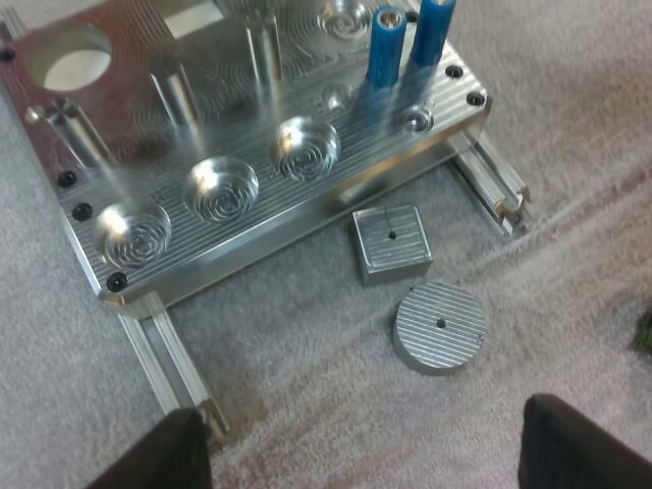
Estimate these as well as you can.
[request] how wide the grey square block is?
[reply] 4.1 cm
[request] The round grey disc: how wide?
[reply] 4.7 cm
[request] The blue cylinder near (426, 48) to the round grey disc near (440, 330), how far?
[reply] 16.0 cm
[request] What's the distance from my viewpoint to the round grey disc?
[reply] 34.0 cm
